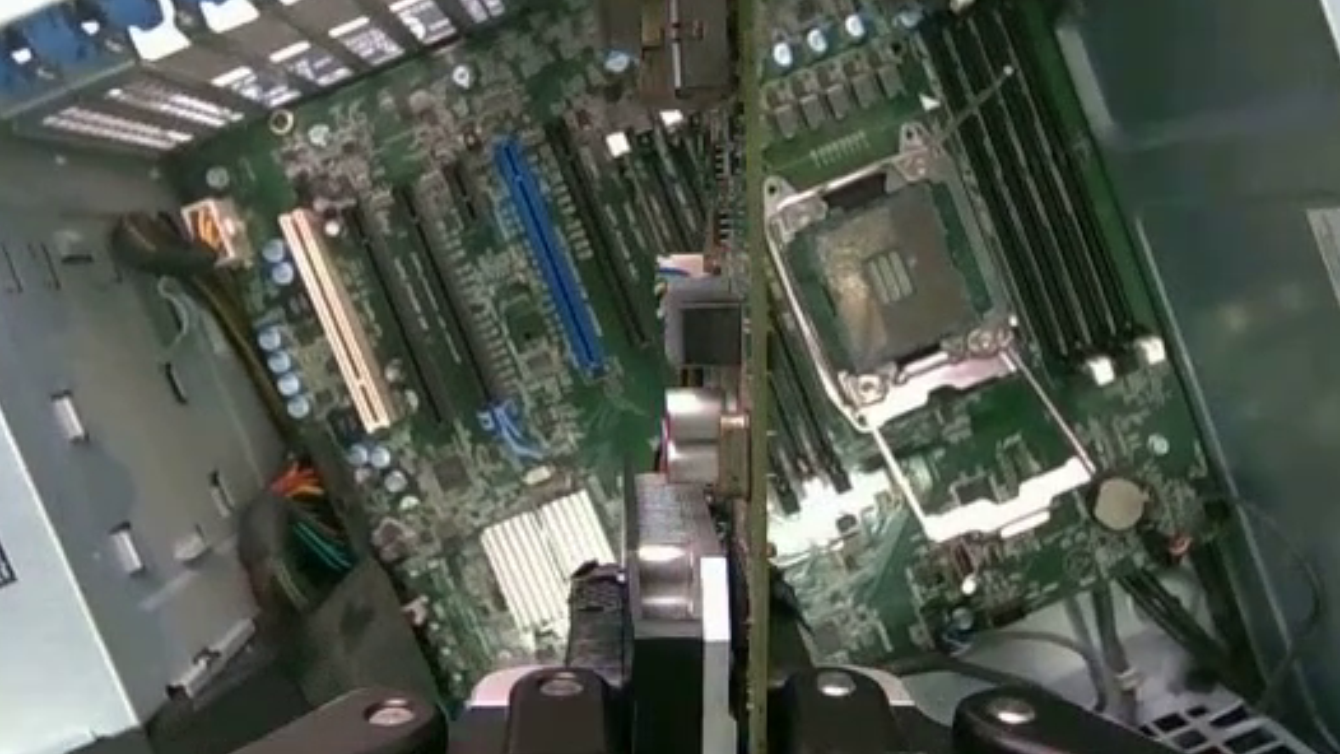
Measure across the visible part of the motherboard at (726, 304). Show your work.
Actual span ≈ 30.9 cm
Edge pixels: (327, 448), (1099, 170)
Span in the image = √((1099 - 327)² + (448 - 170)²) = 821 px
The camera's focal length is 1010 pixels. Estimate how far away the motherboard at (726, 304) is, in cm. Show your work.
Distance from the camera = focal length × actual span / span in the image = 1010 × 30.9 / 821 = 38.0 cm
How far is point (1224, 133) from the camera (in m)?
0.29
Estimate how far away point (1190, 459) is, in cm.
38.3
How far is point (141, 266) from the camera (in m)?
0.32
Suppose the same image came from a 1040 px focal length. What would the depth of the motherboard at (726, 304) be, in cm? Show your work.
Distance from the camera = focal length × actual span / span in the image = 1040 × 30.9 / 821 = 39.1 cm
